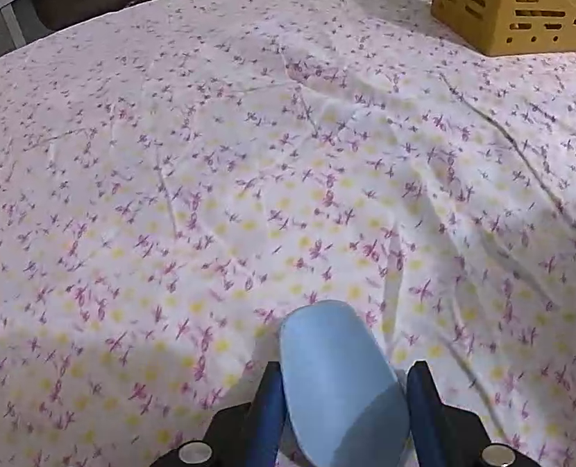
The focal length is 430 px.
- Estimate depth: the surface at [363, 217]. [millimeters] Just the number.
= 166
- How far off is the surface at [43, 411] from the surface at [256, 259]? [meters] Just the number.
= 0.099
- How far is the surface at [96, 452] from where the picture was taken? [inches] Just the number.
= 4.6
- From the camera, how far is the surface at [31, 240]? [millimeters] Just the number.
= 176
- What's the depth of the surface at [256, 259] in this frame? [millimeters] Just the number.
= 159
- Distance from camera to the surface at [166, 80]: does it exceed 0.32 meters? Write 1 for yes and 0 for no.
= 0
